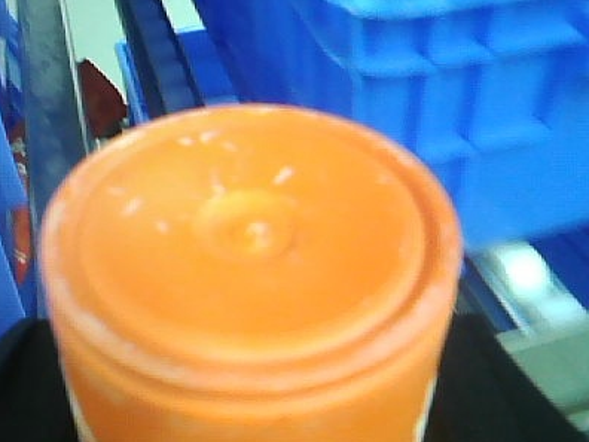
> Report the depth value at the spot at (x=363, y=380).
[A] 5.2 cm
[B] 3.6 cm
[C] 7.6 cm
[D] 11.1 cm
[C]
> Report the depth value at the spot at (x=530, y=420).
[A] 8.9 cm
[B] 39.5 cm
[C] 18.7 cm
[A]
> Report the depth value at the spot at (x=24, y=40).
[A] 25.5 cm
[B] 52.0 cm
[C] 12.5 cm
[B]
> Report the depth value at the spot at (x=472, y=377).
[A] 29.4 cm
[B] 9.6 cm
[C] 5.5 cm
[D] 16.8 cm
[B]
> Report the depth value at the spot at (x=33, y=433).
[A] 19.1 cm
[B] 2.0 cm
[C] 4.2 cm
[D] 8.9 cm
[D]
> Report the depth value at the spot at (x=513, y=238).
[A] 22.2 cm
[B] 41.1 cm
[B]
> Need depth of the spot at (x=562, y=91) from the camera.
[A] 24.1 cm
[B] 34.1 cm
[B]
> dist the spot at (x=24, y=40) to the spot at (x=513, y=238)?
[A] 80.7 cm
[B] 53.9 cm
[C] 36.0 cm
[C]
